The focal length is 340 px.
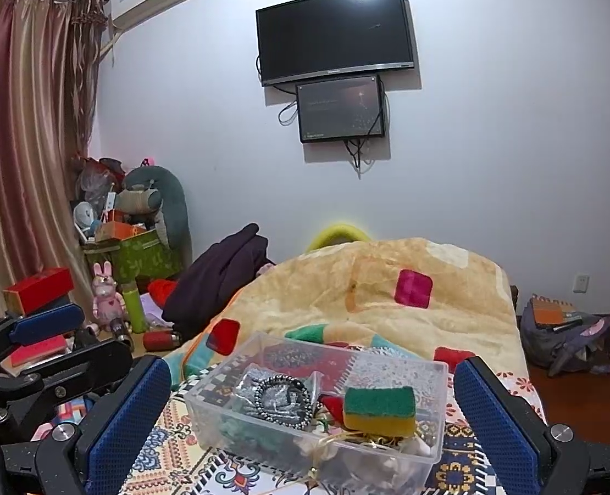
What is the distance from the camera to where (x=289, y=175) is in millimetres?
1698

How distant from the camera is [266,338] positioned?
45.2 centimetres

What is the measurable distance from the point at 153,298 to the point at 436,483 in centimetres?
123.8

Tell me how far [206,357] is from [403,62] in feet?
4.508

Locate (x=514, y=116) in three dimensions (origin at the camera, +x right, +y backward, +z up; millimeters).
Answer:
(952, -1260, 616)

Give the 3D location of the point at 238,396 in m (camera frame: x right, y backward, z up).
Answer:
(-0.071, -0.329, -0.156)

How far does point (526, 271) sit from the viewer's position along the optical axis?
1.426 m

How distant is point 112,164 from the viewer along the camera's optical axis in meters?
1.859

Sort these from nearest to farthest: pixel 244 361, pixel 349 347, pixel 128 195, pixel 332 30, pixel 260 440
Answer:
1. pixel 260 440
2. pixel 244 361
3. pixel 349 347
4. pixel 332 30
5. pixel 128 195

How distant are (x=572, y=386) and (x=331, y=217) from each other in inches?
54.52

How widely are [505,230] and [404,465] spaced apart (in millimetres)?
1490

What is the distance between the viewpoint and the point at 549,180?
1278 millimetres

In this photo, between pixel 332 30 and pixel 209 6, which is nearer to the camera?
pixel 332 30

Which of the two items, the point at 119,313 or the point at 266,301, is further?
the point at 119,313

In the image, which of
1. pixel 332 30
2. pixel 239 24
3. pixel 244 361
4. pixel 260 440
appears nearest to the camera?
pixel 260 440

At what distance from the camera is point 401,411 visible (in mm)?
255

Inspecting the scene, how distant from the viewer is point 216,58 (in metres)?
1.638

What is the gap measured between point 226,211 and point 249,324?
3.855 ft

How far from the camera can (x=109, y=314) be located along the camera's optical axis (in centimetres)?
110.8

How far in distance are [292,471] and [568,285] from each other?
5.688 feet

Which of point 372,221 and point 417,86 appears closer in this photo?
point 417,86

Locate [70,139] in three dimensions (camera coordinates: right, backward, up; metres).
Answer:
(-1.557, -1.785, 0.745)

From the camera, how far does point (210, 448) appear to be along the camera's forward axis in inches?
13.07
